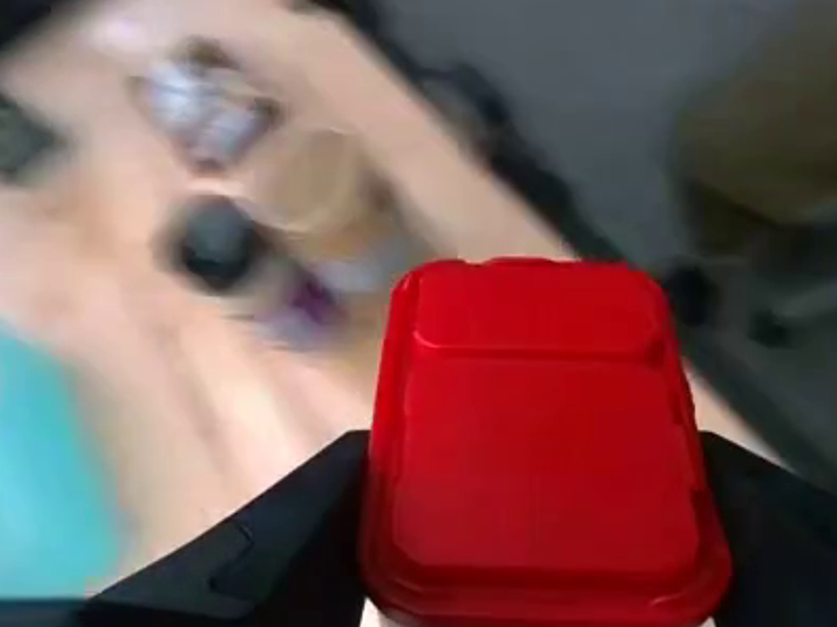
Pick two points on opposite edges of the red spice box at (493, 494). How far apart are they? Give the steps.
True size ≈ 4.3 cm
Edges: (365, 494), (708, 494)
Size in pixels = 708 - 365 = 343 px
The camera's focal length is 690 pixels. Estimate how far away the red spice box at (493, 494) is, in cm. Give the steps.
Distance from the camera = focal length * true size / size in pixels = 690 * 4.3 / 343 = 8.7 cm
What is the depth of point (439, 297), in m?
0.106
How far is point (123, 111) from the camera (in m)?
0.556
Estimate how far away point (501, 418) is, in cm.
9.2
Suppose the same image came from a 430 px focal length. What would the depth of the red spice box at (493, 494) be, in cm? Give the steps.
Distance from the camera = focal length * true size / size in pixels = 430 * 4.3 / 343 = 5.4 cm
